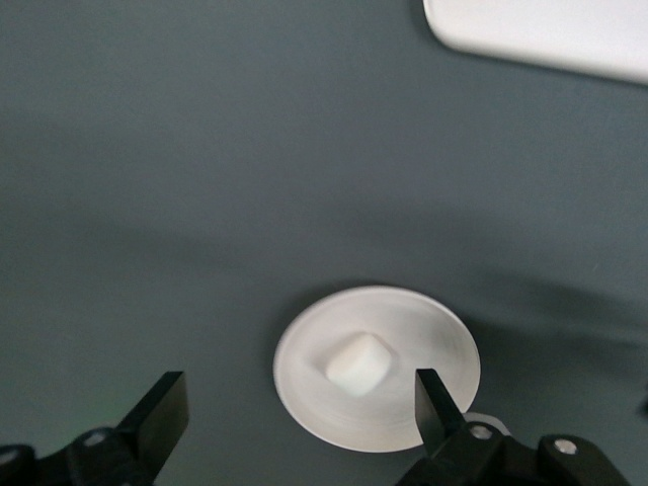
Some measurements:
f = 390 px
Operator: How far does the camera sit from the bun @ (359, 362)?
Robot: It's about 16 inches away.
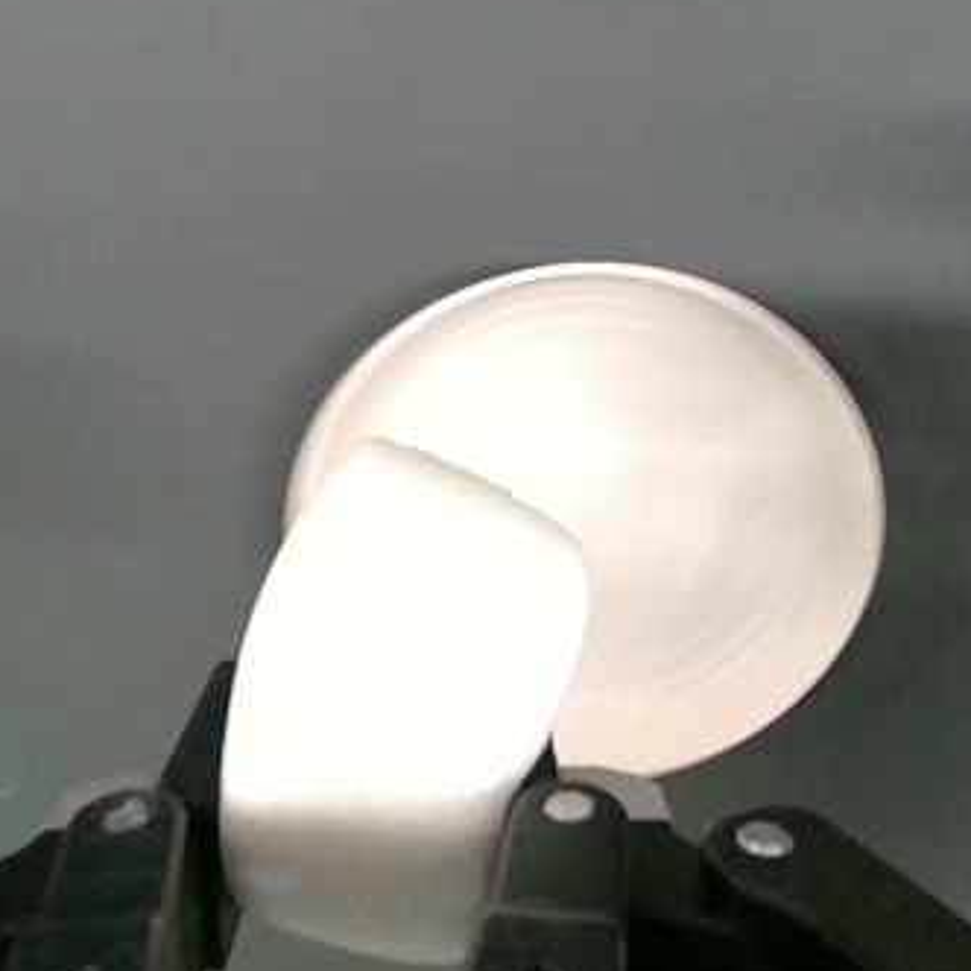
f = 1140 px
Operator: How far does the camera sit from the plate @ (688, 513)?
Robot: It's about 16 inches away.
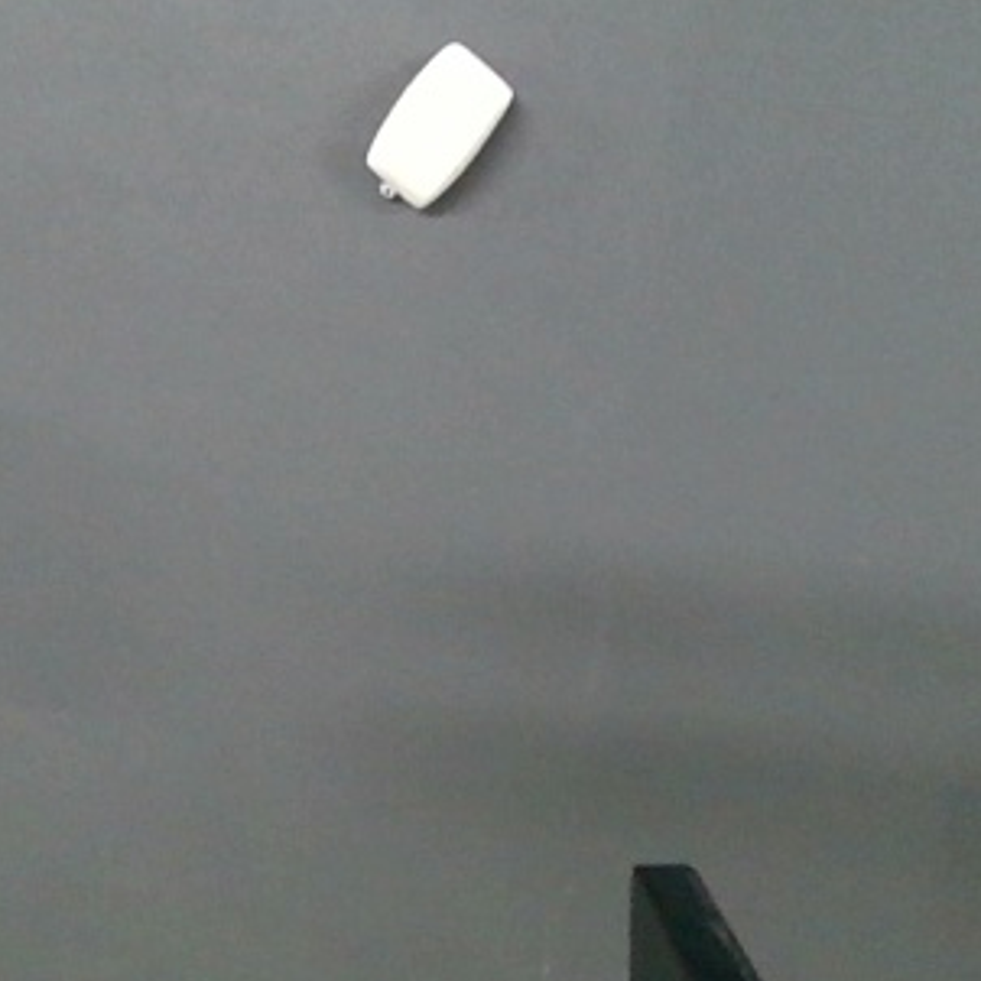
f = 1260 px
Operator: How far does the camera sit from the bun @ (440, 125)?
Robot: It's about 20 inches away.
